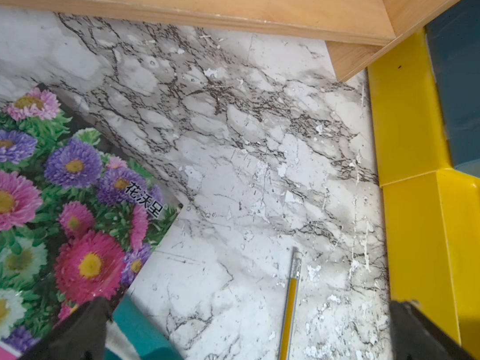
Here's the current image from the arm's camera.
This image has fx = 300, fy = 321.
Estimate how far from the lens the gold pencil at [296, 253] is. 0.242 meters
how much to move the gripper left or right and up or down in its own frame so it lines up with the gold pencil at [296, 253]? right 0.041 meters, down 0.094 meters
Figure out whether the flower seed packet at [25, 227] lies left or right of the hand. left
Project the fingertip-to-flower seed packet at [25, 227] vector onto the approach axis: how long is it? 0.056 meters
